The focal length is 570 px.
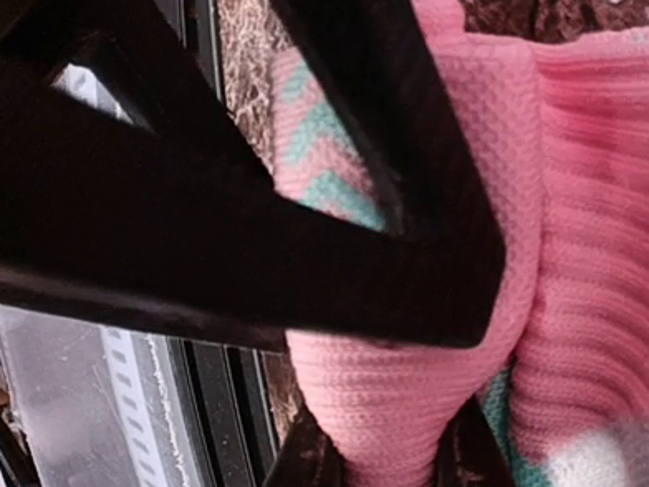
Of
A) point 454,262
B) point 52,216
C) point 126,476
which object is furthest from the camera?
point 126,476

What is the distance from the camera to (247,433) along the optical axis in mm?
174

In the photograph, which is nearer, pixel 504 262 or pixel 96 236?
pixel 96 236

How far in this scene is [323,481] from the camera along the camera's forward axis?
2.54 inches

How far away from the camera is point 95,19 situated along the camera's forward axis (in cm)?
7.6

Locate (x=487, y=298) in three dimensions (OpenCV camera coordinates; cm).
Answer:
(2.0, 0.7, 6.7)

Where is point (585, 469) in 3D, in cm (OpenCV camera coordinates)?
(3.8, 3.5, 7.5)

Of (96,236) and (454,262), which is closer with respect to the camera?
(96,236)

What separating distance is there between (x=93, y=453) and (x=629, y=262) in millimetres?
333

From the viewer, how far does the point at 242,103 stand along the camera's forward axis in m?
0.144

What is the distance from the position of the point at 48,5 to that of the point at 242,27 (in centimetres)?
7.3

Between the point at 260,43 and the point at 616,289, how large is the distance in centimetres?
10.2

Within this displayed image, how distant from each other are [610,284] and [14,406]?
0.648 metres

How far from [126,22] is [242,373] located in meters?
0.115

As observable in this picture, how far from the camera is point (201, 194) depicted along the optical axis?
0.040 m

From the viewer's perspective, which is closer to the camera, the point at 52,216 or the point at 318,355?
the point at 52,216

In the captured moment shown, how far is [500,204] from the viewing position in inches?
2.75

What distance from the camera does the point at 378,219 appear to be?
64 millimetres

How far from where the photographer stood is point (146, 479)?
0.821 feet

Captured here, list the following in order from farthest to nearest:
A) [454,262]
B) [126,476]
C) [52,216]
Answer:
1. [126,476]
2. [454,262]
3. [52,216]

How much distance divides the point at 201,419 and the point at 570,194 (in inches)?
6.46

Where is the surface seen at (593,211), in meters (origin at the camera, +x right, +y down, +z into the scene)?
(0.037, -0.004, 0.072)

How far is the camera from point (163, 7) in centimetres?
16.9
